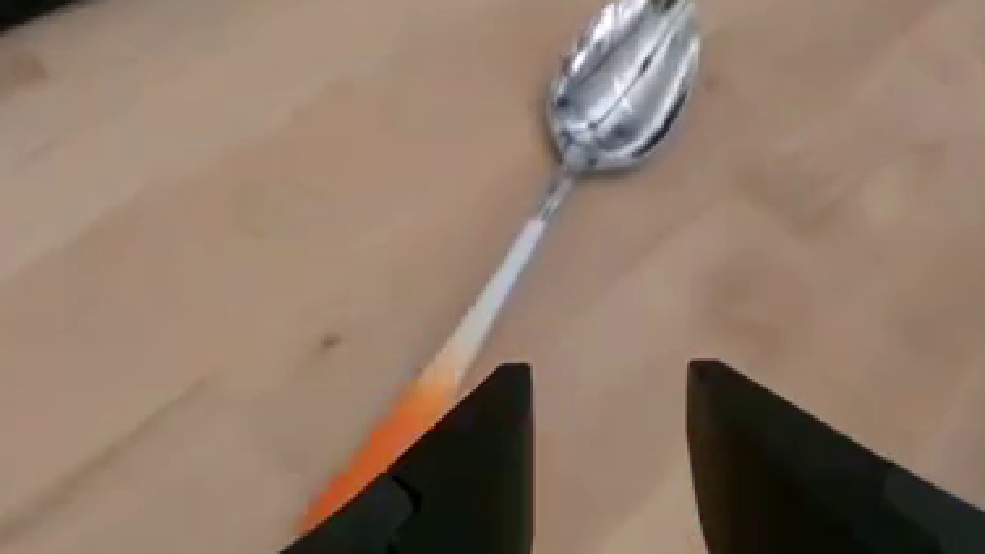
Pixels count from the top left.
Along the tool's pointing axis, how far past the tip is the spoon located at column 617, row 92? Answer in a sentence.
The forward distance from the fingertips along the gripper's pointing direction to the spoon located at column 617, row 92 is 0.172m.

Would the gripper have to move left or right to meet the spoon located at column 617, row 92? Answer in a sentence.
To bring the tool in line with the spoon located at column 617, row 92, nudge it right.

